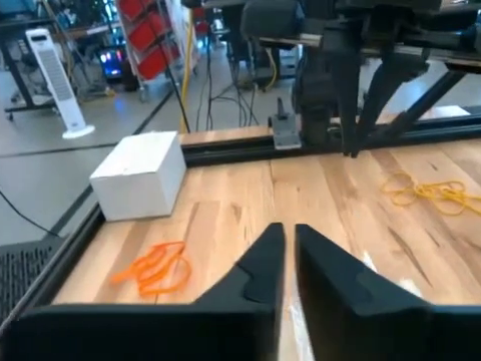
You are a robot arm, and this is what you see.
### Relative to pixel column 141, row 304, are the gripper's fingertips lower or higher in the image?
higher

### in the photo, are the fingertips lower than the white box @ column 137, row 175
yes

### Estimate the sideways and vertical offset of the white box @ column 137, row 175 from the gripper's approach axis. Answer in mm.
190 mm left; 93 mm down

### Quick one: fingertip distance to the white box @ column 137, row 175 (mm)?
403 mm

